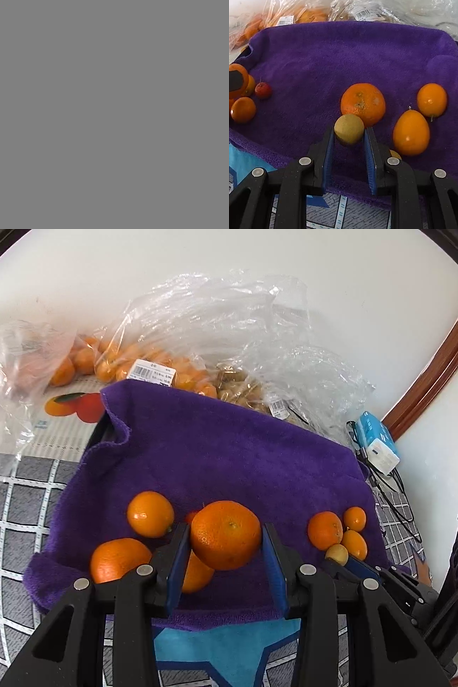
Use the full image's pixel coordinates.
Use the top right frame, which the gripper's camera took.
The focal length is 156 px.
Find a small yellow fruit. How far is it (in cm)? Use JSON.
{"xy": [349, 132], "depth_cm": 10.8}
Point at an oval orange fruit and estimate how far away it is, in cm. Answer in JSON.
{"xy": [411, 133], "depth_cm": 10.9}
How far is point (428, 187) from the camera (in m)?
0.061
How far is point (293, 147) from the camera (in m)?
0.140
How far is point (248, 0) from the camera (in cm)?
35.1
